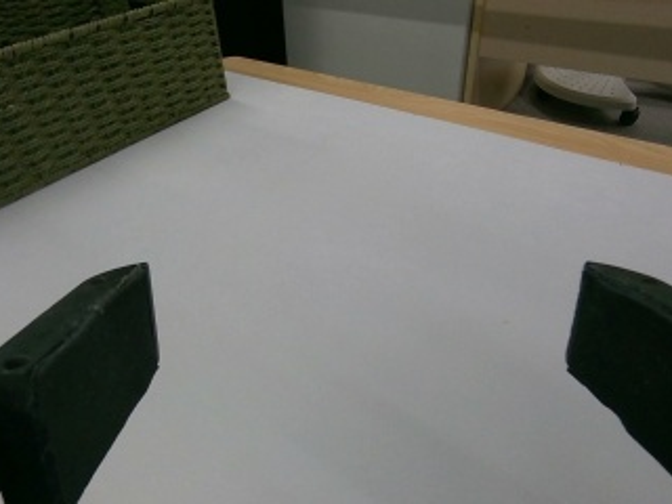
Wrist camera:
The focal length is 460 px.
Point x=511, y=362 is how far from the camera? I need it in inches. Just the number.
=> 9.8
In the actual world, point x=477, y=402 is how far from point x=496, y=339? I need it in inches. Just the number.
=> 1.7
In this image, is point x=30, y=334 over 1 inch away from the camera?
=> yes
From the camera's point of view, is point x=263, y=328 or point x=477, y=402 farther away?
=> point x=263, y=328
What depth would a depth sensor at the camera report for point x=496, y=339? I need it in inches. Just the number.
=> 10.3
How far into the scene is point x=364, y=30, counting from the camera? I need it in inches. Just the number.
=> 62.3
